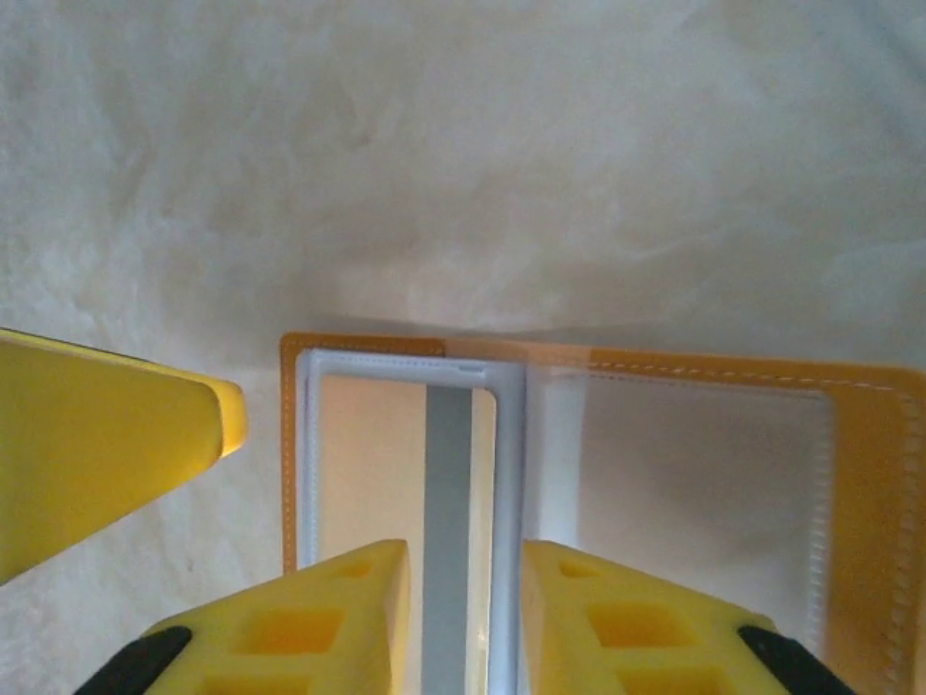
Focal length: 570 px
- fingertips to the tan card at (x=362, y=493), forward component along the gripper's axis only? A rough figure will do.
- 6cm.
- Please say if the tan card at (x=362, y=493) is on the left or right of the tool.
- Left.
